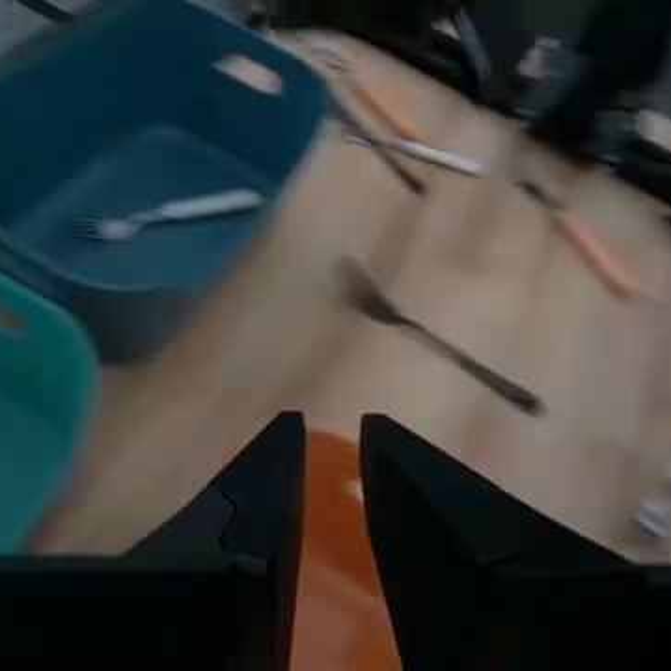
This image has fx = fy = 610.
Which way, right or left, should a helper shove the handle near (233, 202), as seen by the camera, so the gap between it and the gripper shrinks?
[A] right [B] left
A
If I poke the handle near (233, 202) on its right side, will it slide toward the centre of the photo?
[A] yes [B] no
B
